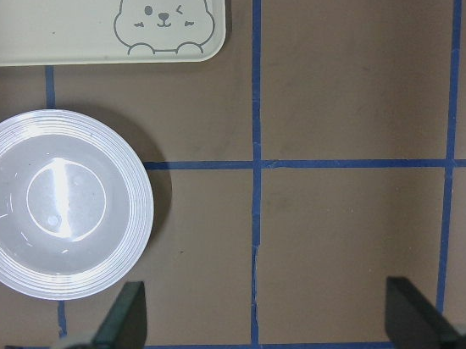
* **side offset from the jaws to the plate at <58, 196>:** 0.22 metres to the left
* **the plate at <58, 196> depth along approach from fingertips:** 0.31 metres
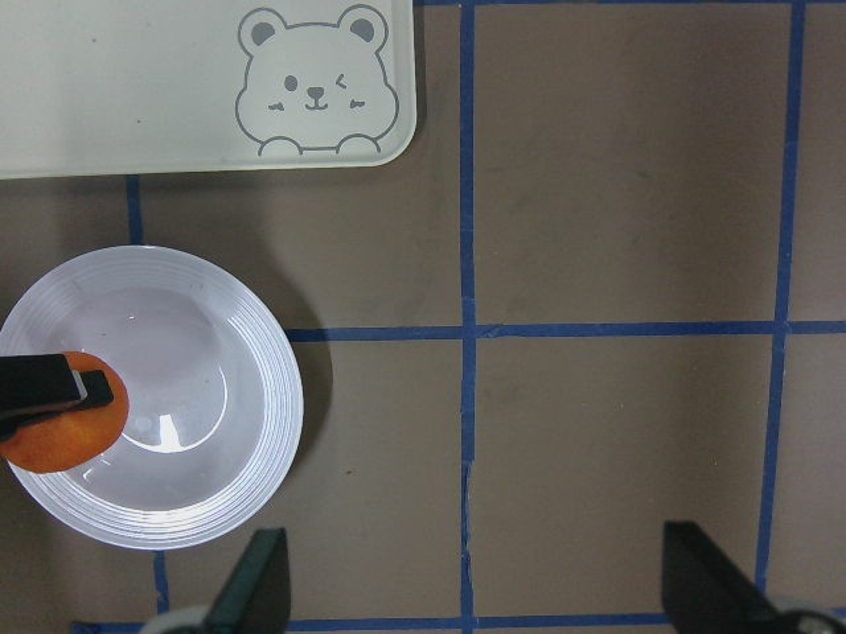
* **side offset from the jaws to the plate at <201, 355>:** 0.18 metres to the left
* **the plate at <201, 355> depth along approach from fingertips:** 0.30 metres
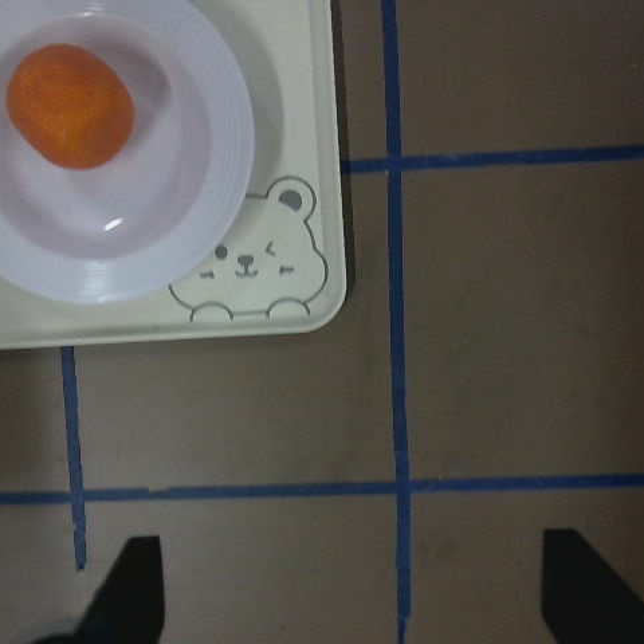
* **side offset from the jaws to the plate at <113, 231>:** 0.15 metres to the left
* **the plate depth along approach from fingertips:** 0.30 metres
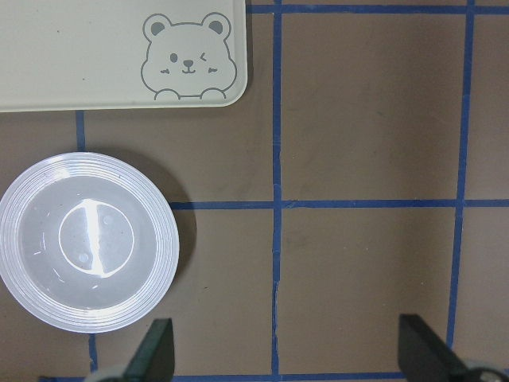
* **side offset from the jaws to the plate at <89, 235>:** 0.22 metres to the left
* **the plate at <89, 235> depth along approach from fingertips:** 0.31 metres
